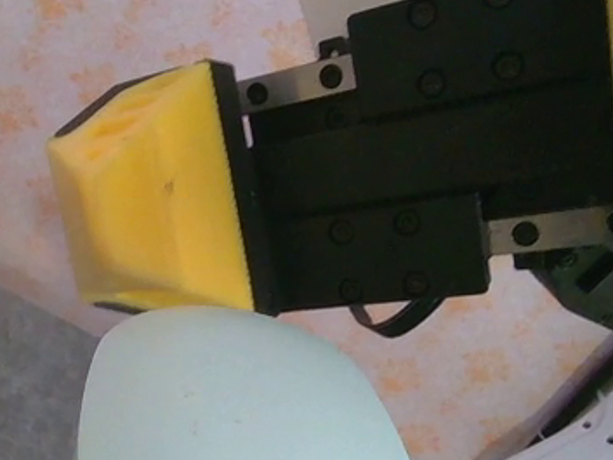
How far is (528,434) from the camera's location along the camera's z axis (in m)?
0.786

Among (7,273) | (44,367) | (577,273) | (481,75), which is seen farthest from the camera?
(7,273)

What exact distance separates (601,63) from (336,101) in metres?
0.060

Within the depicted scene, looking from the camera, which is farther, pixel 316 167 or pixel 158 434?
pixel 316 167

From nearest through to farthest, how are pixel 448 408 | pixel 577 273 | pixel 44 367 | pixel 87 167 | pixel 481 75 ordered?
pixel 87 167 < pixel 481 75 < pixel 577 273 < pixel 44 367 < pixel 448 408

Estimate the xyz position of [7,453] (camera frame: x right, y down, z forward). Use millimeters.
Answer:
(-241, 180, 514)

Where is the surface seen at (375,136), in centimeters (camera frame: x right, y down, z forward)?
(1.6, -2.2, 16.8)

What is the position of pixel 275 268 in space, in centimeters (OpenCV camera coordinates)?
(-0.8, 1.0, 17.5)

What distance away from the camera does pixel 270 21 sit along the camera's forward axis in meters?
0.629

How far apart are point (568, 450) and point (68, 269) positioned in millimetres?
523

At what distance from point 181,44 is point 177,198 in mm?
545

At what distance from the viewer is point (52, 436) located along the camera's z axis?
0.555 meters

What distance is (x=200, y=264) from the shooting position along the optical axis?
5.17 inches

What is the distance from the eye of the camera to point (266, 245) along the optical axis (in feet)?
0.563

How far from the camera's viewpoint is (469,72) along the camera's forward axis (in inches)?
6.19

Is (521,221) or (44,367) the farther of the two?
(44,367)

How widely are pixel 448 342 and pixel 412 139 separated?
0.618 meters

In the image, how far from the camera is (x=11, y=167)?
68.4 centimetres

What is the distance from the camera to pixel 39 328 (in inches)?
25.86

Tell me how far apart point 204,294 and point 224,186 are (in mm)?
29

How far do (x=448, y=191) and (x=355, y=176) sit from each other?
0.022 meters

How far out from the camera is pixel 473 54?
0.157m

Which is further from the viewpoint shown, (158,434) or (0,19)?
(0,19)
